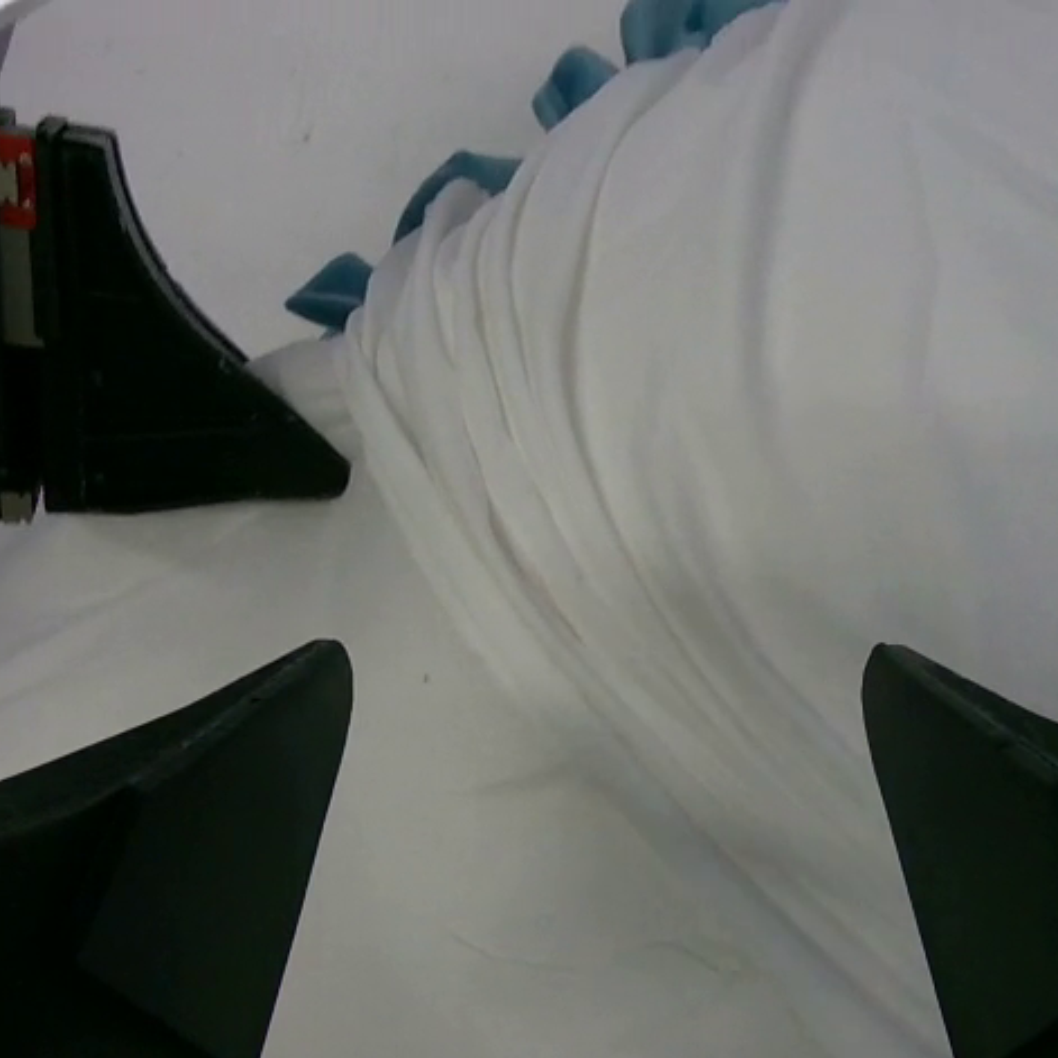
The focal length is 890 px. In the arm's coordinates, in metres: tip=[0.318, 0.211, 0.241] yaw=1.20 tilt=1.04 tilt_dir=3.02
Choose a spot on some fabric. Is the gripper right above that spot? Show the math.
Fabric: at (892, 320)
Spot straight below the gripper: (684, 655)
Gap right in the image: about 0.049 m
Gap up in the image: about 0.072 m
Image right, in the arm's axes = (cos(yaw), sin(yaw)) = (cos(1.20), sin(1.20)) = (0.362, 0.932)
Image up, in the arm's axes = (-sin(yaw), cos(yaw)) = (-0.932, 0.362)
Move = gap right * image right + gap up * image up = 0.049 * (0.362, 0.932) + 0.072 * (-0.932, 0.362) = (-0.049, 0.072) m
Goal = tip + move = (0.318, 0.211) + (-0.049, 0.072) = (0.269, 0.283) m
Length of the move = sqrt((-0.049)^2 + 0.072^2) = 0.087 m
Lined up (within 0.02 m)? 0.087 >= 0.02, so no
